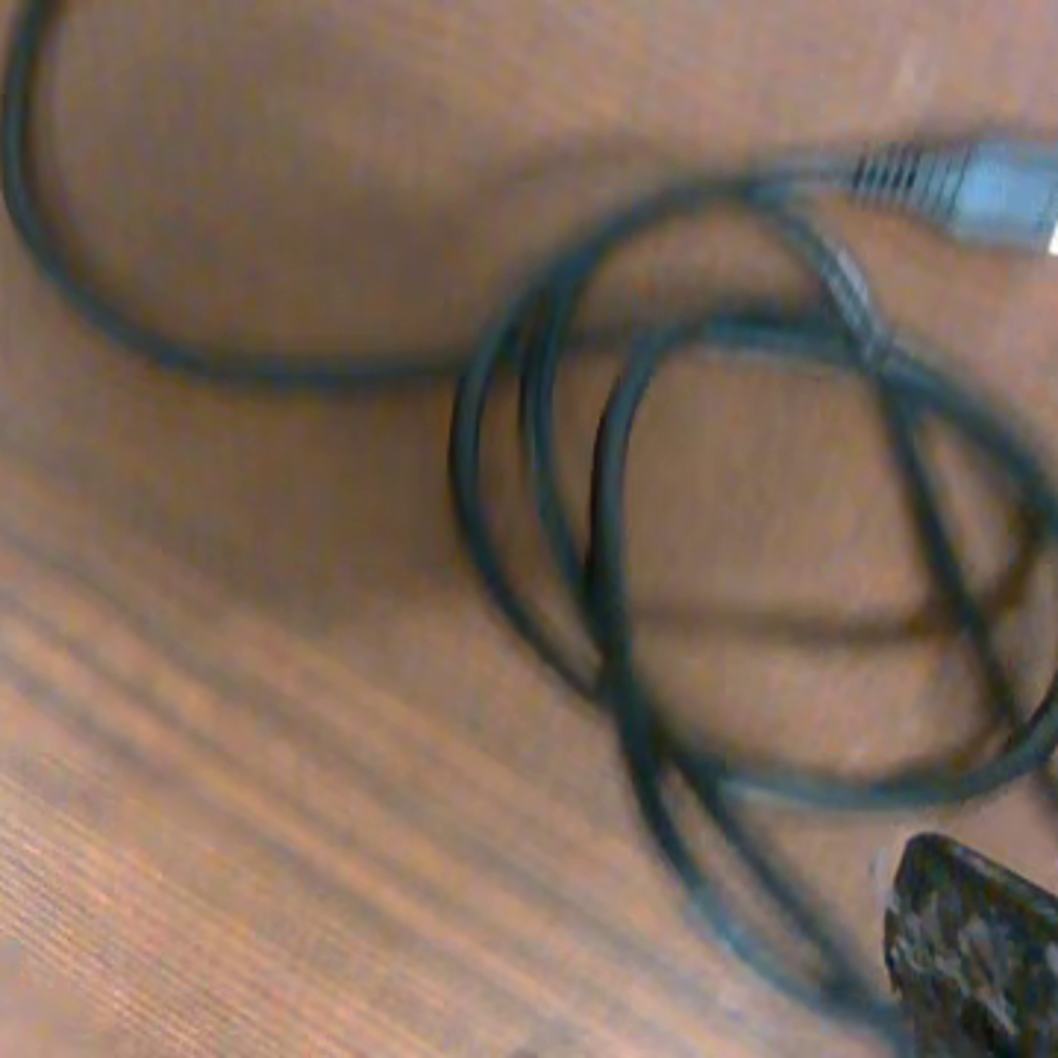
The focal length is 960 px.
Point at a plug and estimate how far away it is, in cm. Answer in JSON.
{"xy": [1009, 192], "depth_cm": 21.0}
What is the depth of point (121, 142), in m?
0.224
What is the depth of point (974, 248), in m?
0.213
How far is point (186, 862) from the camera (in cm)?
18.2
